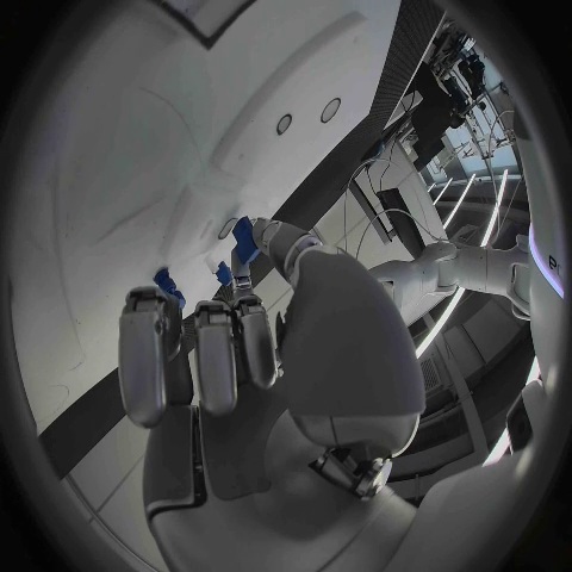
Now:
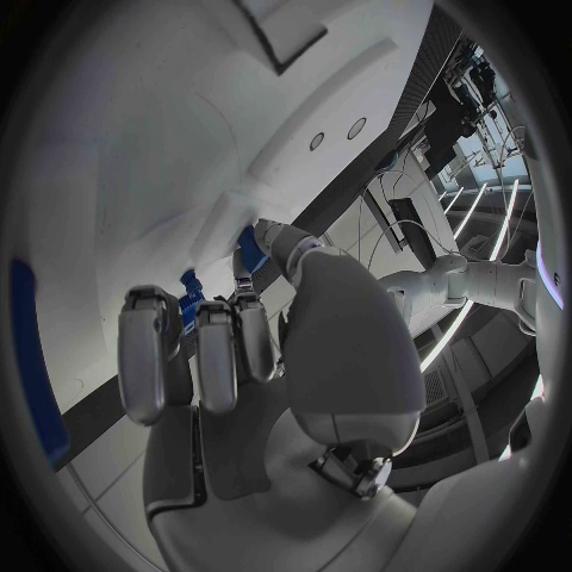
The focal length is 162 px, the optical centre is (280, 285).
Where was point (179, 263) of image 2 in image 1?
[150, 262]
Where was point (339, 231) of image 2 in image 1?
[328, 225]
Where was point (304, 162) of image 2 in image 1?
[273, 148]
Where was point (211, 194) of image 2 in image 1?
[172, 188]
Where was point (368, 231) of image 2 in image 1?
[357, 224]
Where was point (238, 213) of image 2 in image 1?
[206, 207]
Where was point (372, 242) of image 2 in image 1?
[360, 233]
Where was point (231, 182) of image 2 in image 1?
[193, 174]
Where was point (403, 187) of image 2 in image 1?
[391, 178]
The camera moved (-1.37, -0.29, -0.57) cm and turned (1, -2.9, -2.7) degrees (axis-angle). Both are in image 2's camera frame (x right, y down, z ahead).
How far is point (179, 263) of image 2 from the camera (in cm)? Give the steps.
Match in image 1: (150, 262)
Lens distortion: too large to triangulate
Depth ≈ 10.0 cm
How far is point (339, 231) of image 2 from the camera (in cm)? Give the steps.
Match in image 1: (328, 225)
Lens distortion: too large to triangulate
Depth ≈ 124.5 cm
